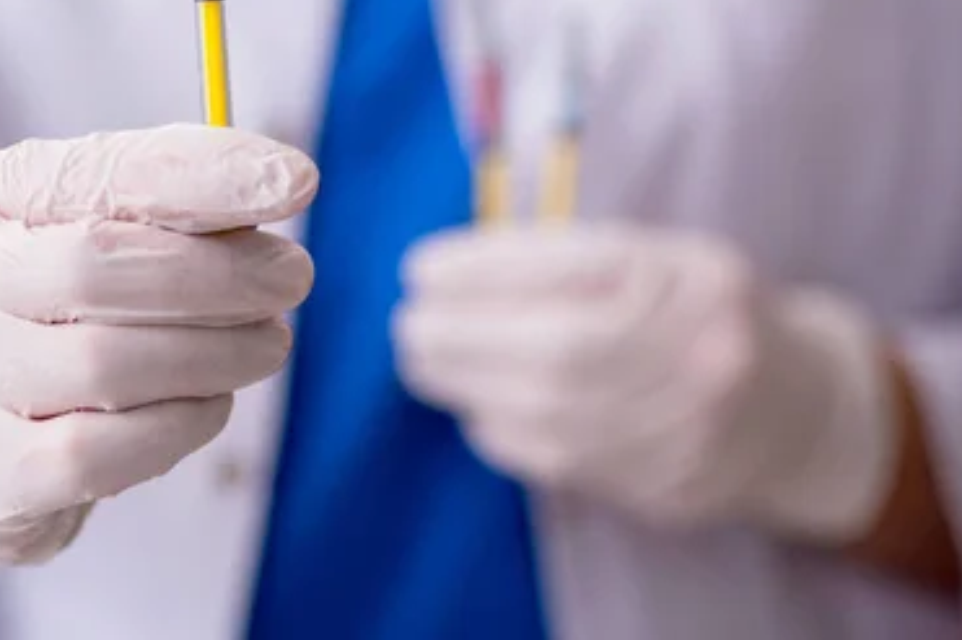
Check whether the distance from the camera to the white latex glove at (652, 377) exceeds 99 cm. no
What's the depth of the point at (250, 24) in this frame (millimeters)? approximately 577 mm
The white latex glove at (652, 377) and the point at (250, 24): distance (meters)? approximately 0.143 m
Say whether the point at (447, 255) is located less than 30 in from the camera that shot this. yes
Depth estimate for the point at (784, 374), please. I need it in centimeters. approximately 61.8 cm
